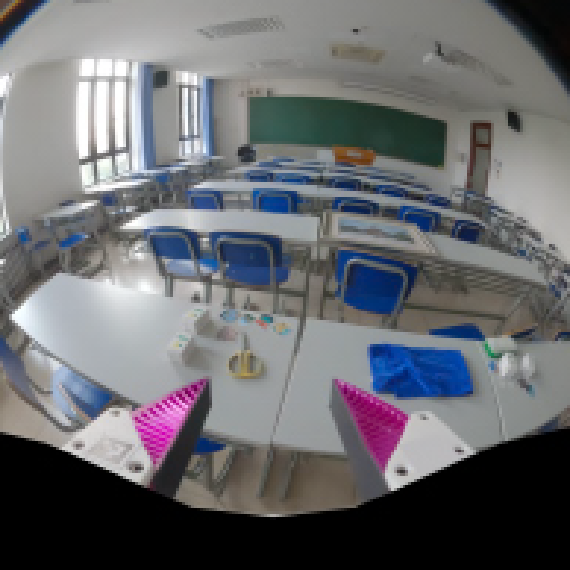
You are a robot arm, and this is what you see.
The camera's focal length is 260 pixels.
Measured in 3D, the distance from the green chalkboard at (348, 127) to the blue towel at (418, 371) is six hundred eighty-six centimetres.
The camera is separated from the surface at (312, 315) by one hundred ninety-seven centimetres.
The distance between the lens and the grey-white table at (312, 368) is sixty-one centimetres.
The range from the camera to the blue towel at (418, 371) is fifty-five centimetres.
